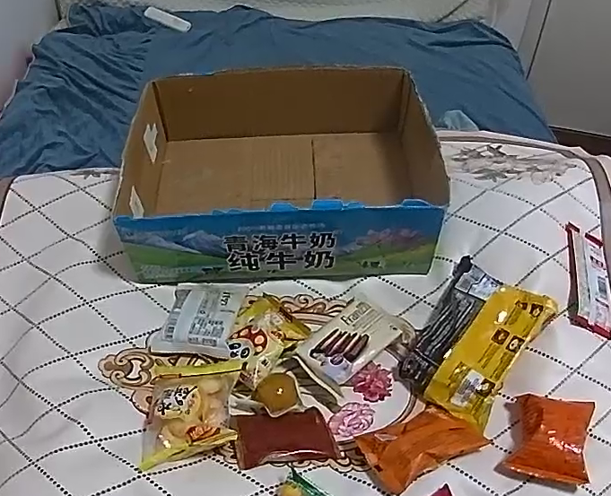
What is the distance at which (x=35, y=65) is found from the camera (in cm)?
144.0

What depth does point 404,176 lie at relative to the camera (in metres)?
0.71

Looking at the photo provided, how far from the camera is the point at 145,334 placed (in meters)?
0.57

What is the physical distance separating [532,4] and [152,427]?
2.04 m

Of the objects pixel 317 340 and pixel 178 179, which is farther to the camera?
pixel 178 179

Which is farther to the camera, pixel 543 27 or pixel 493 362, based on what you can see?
pixel 543 27

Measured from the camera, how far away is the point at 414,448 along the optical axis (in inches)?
17.41

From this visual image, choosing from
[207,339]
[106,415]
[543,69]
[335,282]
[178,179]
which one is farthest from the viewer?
[543,69]

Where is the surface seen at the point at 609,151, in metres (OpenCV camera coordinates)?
(1.373, -0.495, 2.227)

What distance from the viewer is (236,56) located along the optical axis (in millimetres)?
1567

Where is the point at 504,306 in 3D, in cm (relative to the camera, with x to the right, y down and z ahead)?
(20.7, 5.4, 54.7)

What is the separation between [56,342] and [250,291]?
221 millimetres

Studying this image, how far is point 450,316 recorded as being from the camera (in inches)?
22.04

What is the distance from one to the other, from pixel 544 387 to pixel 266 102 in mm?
487

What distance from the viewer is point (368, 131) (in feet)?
2.50

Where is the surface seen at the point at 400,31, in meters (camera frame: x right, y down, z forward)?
(0.319, -0.724, 1.723)

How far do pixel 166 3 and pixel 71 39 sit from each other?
1.174 feet

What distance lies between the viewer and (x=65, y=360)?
20.72 inches

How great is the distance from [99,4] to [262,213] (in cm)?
156.1

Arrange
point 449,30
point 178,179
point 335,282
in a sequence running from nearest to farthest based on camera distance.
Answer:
point 335,282
point 178,179
point 449,30

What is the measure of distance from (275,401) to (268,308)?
0.369 feet

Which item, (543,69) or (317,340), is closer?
(317,340)

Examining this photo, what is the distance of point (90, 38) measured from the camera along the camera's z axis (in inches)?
62.43
